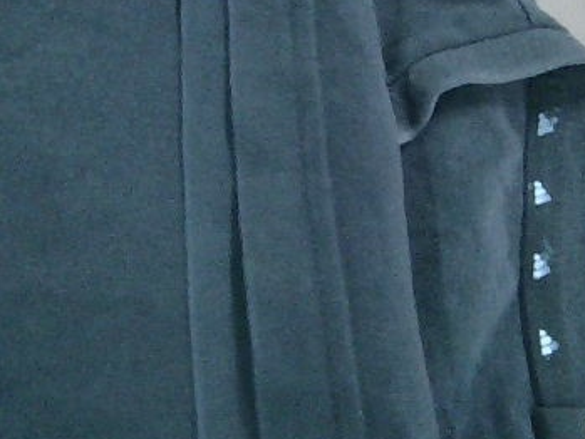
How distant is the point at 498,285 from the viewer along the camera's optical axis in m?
0.194

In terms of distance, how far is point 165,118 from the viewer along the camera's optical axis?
0.615 feet

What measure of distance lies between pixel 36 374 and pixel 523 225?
12.2 cm

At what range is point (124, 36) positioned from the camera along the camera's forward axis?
7.45 inches

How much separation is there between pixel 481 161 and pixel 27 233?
11.2 centimetres

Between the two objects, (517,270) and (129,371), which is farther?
(517,270)

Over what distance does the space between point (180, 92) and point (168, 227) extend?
0.109 feet

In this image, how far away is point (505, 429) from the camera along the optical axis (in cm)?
18.6

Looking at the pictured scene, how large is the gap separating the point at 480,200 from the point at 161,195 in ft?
0.263

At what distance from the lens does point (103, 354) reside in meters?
0.173

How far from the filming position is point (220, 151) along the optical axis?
188 mm

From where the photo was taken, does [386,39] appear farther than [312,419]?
Yes

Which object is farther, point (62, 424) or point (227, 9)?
point (227, 9)

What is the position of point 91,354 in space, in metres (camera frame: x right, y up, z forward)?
(-0.043, -0.029, 0.173)

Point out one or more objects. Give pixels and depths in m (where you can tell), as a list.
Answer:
- stacked hems (262, 200): 0.186 m
- neck band (548, 267)

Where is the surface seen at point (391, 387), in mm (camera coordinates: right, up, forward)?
(23, -39, 182)

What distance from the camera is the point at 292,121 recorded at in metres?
0.192

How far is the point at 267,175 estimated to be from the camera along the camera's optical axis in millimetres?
187
